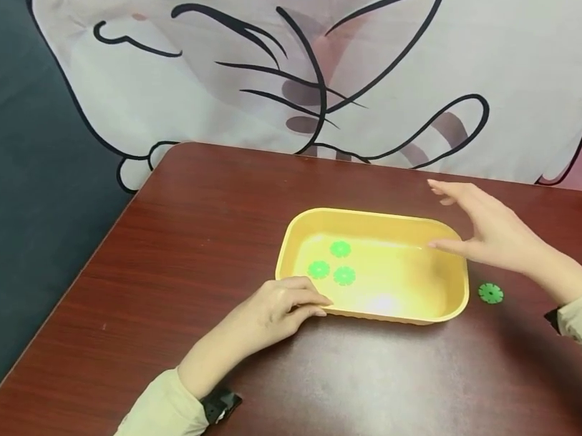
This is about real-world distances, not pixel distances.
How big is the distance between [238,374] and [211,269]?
176mm

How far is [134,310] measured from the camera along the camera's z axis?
0.489 metres

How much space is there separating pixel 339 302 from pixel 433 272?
0.486 ft

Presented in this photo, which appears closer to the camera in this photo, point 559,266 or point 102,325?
point 559,266

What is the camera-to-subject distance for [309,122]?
0.581m

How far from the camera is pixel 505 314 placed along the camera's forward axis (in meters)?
0.422

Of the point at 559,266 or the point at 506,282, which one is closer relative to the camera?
the point at 559,266

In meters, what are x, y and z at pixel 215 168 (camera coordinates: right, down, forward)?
(-0.140, -0.104, 0.660)

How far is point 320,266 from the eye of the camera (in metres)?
0.493

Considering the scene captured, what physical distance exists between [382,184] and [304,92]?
21.9 centimetres

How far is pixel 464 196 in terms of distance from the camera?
1.159ft

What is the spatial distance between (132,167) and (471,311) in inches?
23.71

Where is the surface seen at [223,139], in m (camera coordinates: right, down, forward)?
(-0.126, -0.165, 0.667)

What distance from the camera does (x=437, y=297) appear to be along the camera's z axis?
44.2cm

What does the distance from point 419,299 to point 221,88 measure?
19.12 inches

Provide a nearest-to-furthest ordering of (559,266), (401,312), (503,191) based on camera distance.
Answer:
(559,266), (401,312), (503,191)

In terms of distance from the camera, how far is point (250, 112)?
0.601m

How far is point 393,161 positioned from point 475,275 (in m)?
0.267

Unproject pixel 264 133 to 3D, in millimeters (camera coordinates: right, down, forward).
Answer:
(-45, -170, 630)

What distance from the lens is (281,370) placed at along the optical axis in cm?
41.6

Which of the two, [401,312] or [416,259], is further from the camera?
[416,259]

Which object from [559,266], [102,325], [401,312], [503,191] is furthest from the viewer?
[503,191]

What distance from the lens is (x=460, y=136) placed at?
521 millimetres
